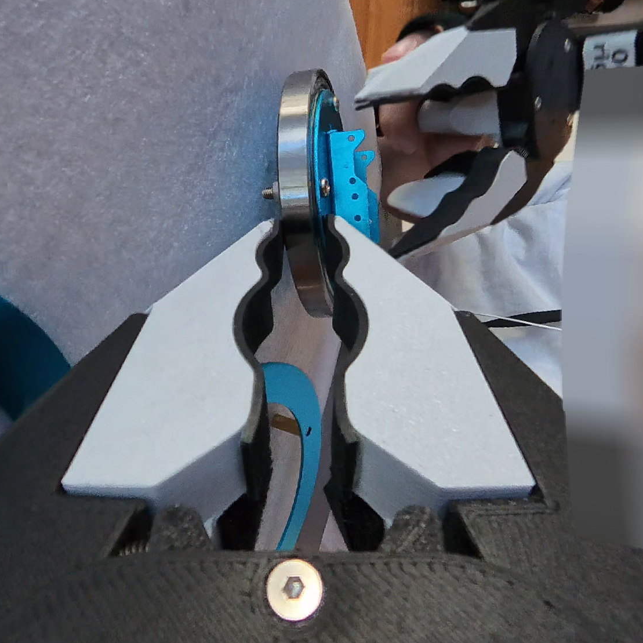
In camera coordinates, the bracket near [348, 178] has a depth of 6.3 in.
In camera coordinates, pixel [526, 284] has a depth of 15.8 in.
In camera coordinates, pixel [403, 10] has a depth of 102.0 in.
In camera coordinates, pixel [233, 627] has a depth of 2.0 in.
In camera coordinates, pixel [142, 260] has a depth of 4.9 in.
